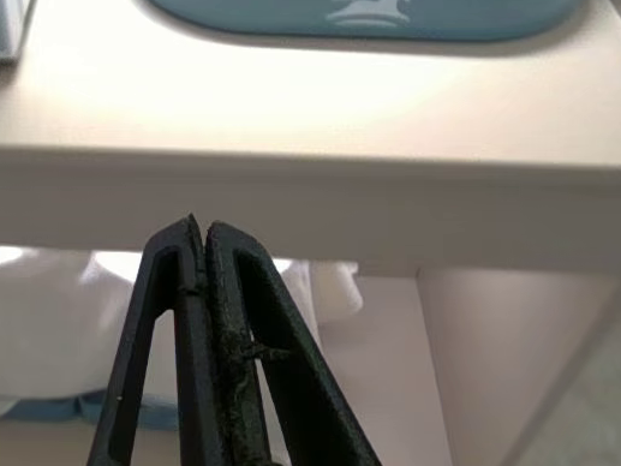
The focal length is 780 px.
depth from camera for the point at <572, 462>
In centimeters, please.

Approximately 142.3 centimeters

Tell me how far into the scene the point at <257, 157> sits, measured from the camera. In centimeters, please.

Approximately 48.6 centimeters

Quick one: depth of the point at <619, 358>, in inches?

Approximately 61.9 inches

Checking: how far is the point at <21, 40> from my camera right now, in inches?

Approximately 21.2 inches

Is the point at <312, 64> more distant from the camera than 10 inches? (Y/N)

Y

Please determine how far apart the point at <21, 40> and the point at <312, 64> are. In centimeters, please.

Approximately 20.6 centimeters

